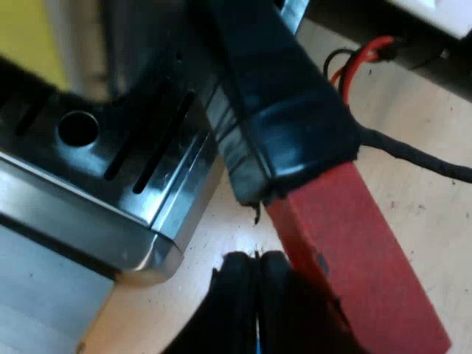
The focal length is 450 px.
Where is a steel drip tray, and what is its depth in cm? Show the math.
Pixel: (108, 184)
Endpoints: (102, 273), (111, 104)
Size in the image = √((111 - 102)² + (273 - 104)²) = 169 px
Real size ≈ 8.6 cm
Distance from the camera = focal length × real size / size in the image = 450 × 8.6 / 169 = 22.9 cm
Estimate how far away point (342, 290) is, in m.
0.10
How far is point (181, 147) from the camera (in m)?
0.24
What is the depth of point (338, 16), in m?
0.35
